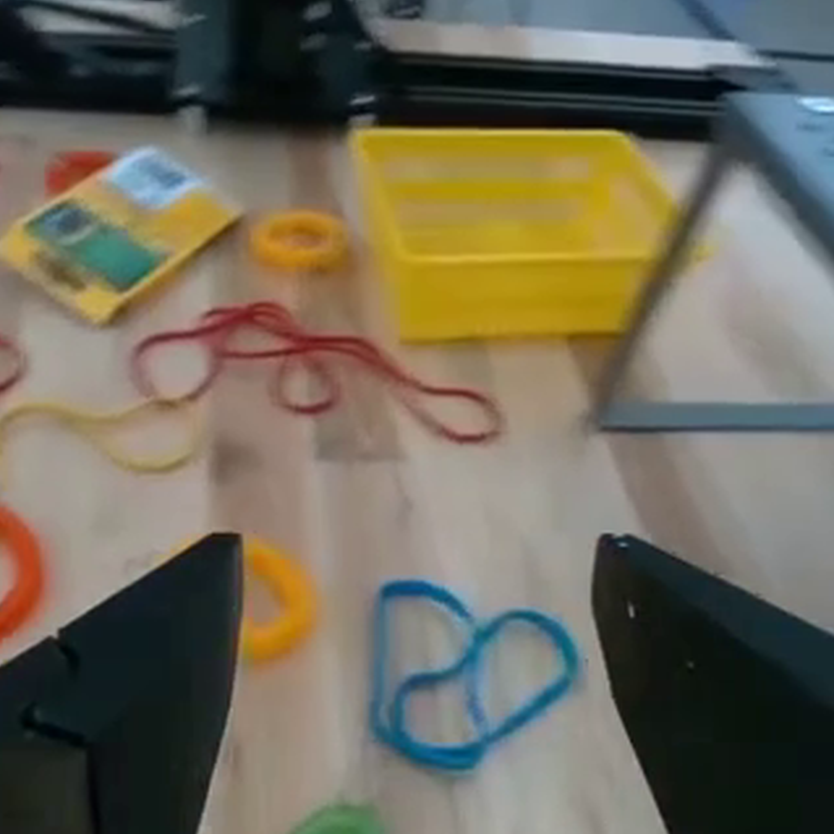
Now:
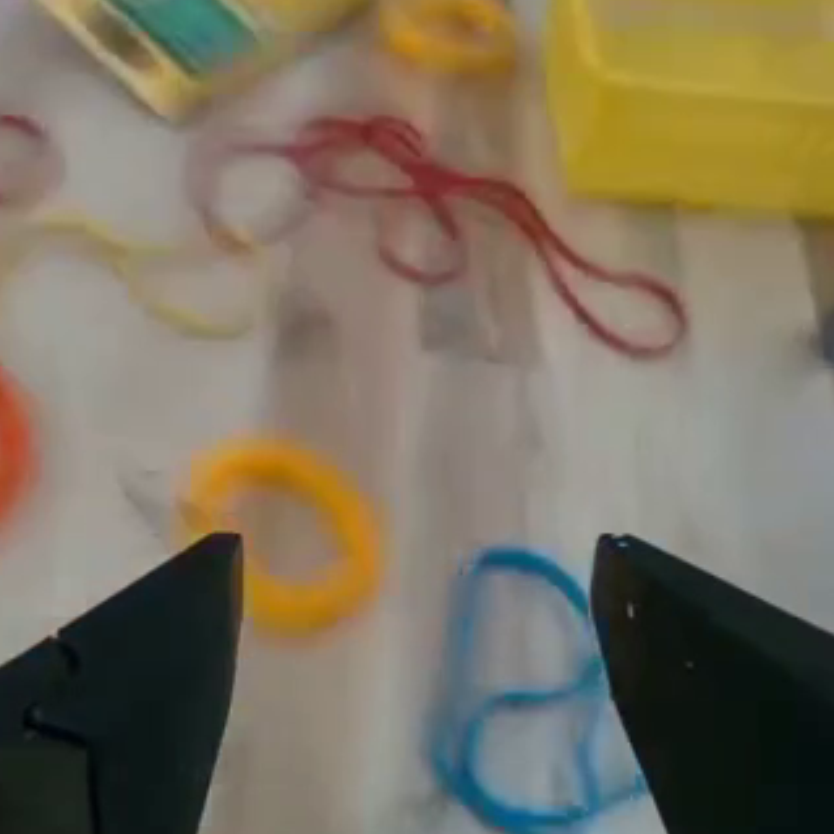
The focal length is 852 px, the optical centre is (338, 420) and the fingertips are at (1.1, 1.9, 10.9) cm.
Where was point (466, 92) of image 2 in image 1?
[320, 280]
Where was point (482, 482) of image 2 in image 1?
[378, 542]
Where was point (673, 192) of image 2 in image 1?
[472, 329]
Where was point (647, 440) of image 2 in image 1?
[487, 498]
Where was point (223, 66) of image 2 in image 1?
[135, 281]
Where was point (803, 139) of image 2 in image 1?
[555, 284]
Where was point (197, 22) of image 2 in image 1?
[111, 252]
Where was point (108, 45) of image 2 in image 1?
[48, 275]
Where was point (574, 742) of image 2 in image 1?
[467, 701]
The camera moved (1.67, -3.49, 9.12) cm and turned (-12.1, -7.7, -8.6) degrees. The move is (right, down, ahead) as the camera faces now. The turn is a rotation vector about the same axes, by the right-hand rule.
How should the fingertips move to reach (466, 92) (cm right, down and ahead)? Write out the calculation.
Same point in image 1: (320, 280)
Lens distortion: small
Without the rotation = (320, 280) rotated by (12.1, 7.7, 8.6) degrees = (474, 92)
Shift in x = 474 - 466 = 8 px, too small to triangulate
Estimated depth ≈ 31.9 cm
Right of the camera = (x - centre x) · depth / focal length = (466 - 338) · 31.9 / 852 = 4.8 cm
Down from the camera = (y - centre y) · depth / focal length = (92 - 420) · 31.9 / 852 = -12.3 cm
Offset = (right, down, depth) - fingertips = (4.8, -12.3, 31.9) - (1.1, 1.9, 10.9) = (3.7, -14.2, 21.0) cm
Between the fingers? no
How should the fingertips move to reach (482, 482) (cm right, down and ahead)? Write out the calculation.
Same point in image 1: (378, 542)
Lens distortion: small
Without the rotation = (378, 542) rotated by (12.1, 7.7, 8.6) degrees = (488, 375)
Shift in y = 375 - 482 = -107 px
Pixels from centre = 375 - 420 = -45 px
Depth = (focal length · move down - pixels from centre · move ahead) / shift = (852 · (-3.49) - (-45) · 9.12) / (-107) = (-2973.48 - (-410.4)) / (-107) = -2563.08 / (-107) = 24.0 cm
Right of the camera = (x - centre x) · depth / focal length = (482 - 338) · 24.0 / 852 = 4.1 cm
Down from the camera = (y - centre y) · depth / focal length = (482 - 420) · 24.0 / 852 = 1.7 cm
Offset = (right, down, depth) - fingertips = (4.1, 1.7, 24.0) - (1.1, 1.9, 10.9) = (3.0, -0.2, 13.1) cm
Between the fingers? no
